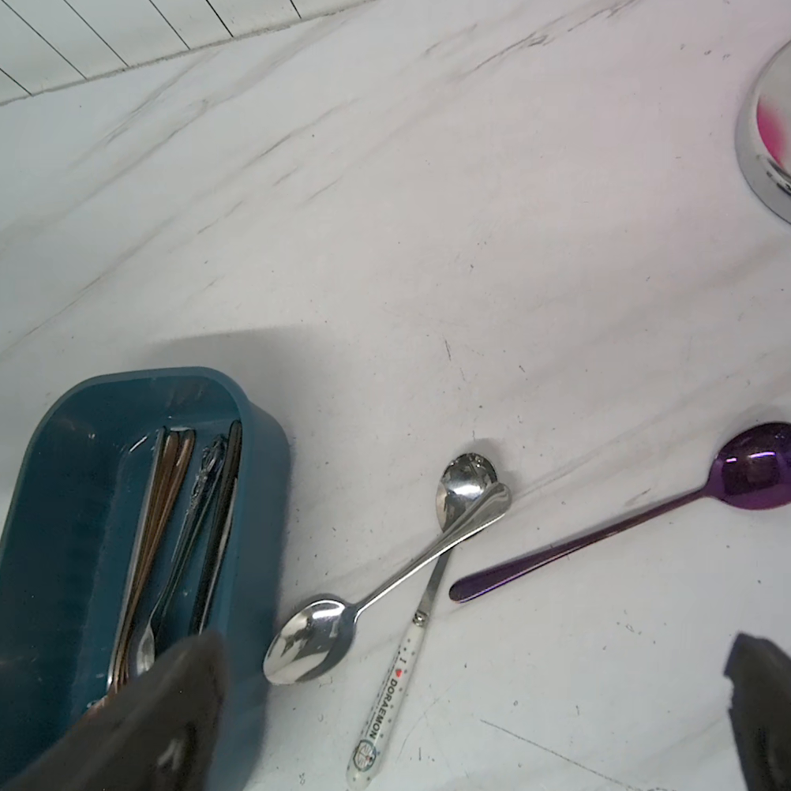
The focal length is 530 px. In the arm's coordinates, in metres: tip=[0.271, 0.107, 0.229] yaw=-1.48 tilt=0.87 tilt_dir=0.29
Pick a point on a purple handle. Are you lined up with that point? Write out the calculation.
Purple handle: pixel (487, 579)
Going straight down, the gripper lands at: (566, 621)
Gap right in the picture ≈ -0.043 m
Gap up in the picture ≈ 0.020 m
Picture right, in the arm's axes = (cos(yaw), sin(yaw)) = (cos(-1.48), sin(-1.48)) = (0.091, -0.996)
Picture up, in the arm's axes = (-sin(yaw), cos(yaw)) = (0.996, 0.091)
Move = gap right × picture right + gap up × picture up = -0.043 × (0.091, -0.996) + 0.020 × (0.996, 0.091) = (0.016, 0.045) m
Target = tip + move = (0.271, 0.107) + (0.016, 0.045) = (0.287, 0.152) m
Distance to move = √(0.016² + 0.045²) = 0.048 m
Lined up (within 0.02 m)? 0.048 ≥ 0.02, so no
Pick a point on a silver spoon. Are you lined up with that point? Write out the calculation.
Silver spoon: pixel (313, 642)
Going straight down, the gripper lands at: (566, 621)
Gap right in the picture ≈ -0.140 m
Gap up in the picture ≈ -0.012 m
Picture right, in the arm's axes = (cos(yaw), sin(yaw)) = (cos(-1.48), sin(-1.48)) = (0.091, -0.996)
Picture up, in the arm's axes = (-sin(yaw), cos(yaw)) = (0.996, 0.091)
Move = gap right × picture right + gap up × picture up = -0.140 × (0.091, -0.996) + (-0.012) × (0.996, 0.091) = (-0.025, 0.138) m
Target = tip + move = (0.271, 0.107) + (-0.025, 0.138) = (0.246, 0.245) m
Distance to move = √((-0.025)² + 0.138²) = 0.140 m
Lined up (within 0.02 m)? 0.140 ≥ 0.02, so no
